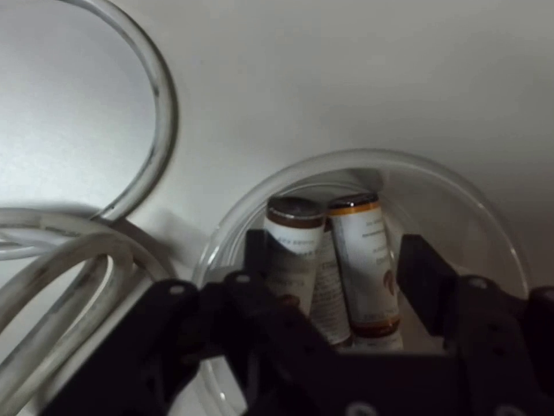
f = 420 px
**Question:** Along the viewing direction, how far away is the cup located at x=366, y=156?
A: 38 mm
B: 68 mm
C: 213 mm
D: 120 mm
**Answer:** C

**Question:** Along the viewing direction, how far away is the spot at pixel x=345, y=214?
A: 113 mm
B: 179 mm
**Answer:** B

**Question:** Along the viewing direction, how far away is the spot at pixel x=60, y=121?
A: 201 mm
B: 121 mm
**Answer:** A

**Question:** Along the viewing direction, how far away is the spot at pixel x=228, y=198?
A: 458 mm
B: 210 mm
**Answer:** B

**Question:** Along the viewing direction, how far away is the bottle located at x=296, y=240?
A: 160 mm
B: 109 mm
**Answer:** A

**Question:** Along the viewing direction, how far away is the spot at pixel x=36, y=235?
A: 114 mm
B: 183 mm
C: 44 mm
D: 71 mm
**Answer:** B

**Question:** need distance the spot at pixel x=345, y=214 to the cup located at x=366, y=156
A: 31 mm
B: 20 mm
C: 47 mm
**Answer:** C

